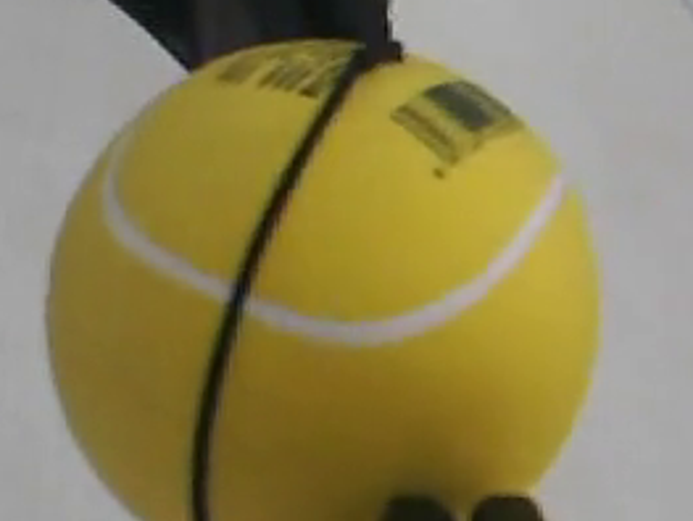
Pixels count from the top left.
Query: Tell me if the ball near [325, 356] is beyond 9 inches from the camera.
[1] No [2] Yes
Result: [1] No
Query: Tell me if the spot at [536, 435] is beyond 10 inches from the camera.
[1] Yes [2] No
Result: [2] No
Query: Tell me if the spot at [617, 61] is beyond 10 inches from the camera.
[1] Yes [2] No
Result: [1] Yes
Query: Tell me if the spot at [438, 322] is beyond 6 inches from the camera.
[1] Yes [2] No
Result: [2] No
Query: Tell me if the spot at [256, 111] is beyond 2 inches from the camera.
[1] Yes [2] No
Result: [1] Yes
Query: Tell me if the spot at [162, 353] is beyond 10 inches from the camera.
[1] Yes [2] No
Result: [2] No
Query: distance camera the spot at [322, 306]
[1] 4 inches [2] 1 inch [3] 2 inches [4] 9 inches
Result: [1] 4 inches
